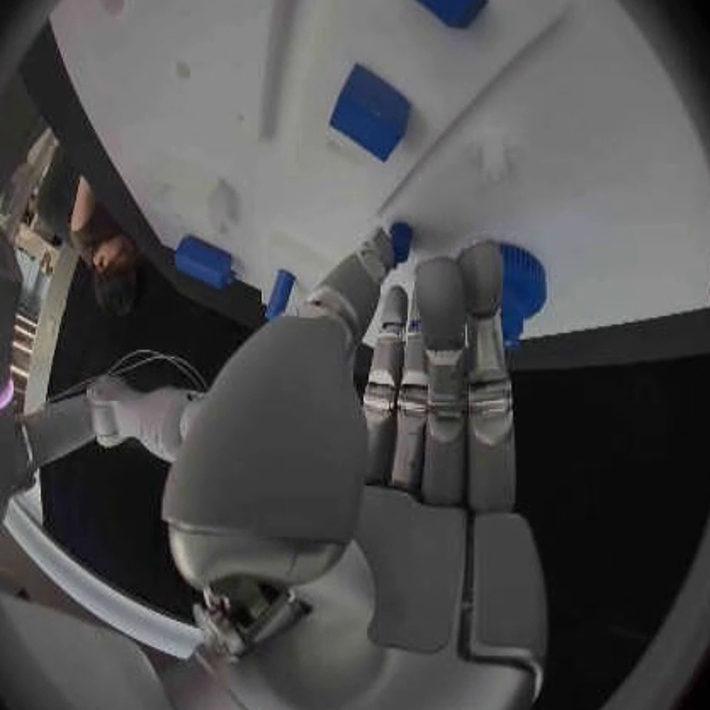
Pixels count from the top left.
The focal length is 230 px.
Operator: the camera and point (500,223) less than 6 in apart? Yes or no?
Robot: yes
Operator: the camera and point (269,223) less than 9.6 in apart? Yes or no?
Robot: yes
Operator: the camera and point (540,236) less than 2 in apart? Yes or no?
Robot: no
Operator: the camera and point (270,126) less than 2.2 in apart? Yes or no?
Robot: no
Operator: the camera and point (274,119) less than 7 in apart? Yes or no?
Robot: yes
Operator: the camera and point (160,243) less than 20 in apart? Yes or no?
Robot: yes
